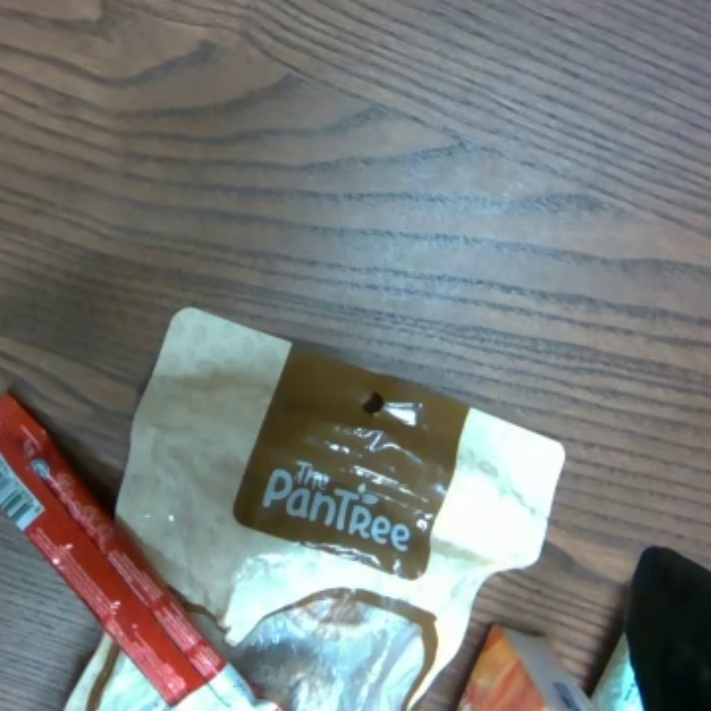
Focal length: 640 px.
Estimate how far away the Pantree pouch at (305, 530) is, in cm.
23.2
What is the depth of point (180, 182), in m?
0.224
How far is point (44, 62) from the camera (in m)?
0.217
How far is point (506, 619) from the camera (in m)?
0.255
